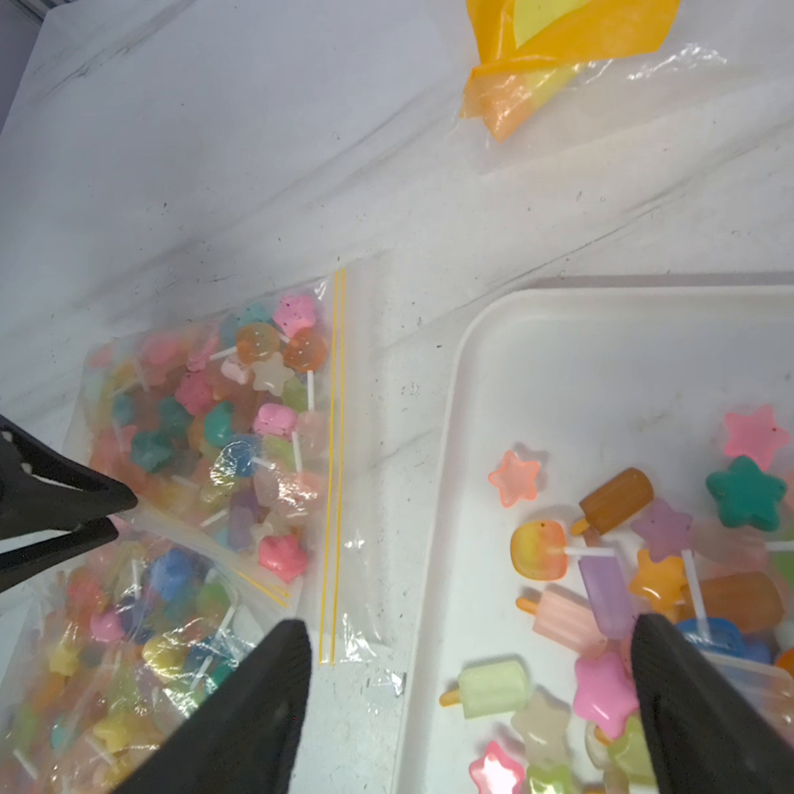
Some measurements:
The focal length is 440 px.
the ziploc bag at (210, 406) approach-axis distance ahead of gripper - 0.15 m
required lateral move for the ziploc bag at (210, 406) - Left
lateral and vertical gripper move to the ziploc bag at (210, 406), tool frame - 0.14 m left, then 0.03 m down
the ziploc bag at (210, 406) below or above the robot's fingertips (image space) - Above
